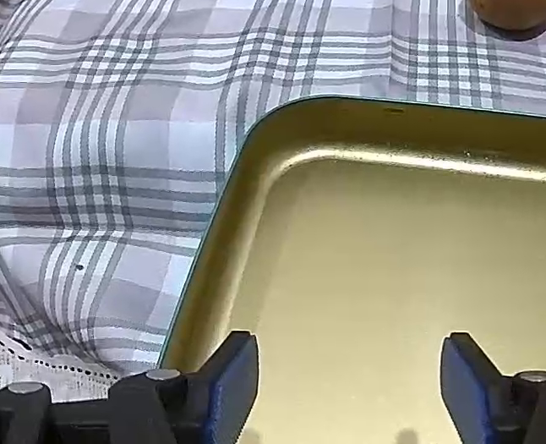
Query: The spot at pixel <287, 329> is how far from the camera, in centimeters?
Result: 25.4 cm
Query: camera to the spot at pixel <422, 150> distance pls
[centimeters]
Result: 29.6 cm
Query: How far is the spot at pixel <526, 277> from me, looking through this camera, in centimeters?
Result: 25.4 cm
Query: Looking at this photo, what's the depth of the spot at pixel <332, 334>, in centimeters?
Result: 25.0 cm
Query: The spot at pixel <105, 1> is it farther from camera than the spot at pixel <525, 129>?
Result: Yes
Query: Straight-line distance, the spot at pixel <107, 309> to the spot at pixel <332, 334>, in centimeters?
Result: 11.5 cm
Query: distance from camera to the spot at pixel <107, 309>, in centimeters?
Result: 29.9 cm
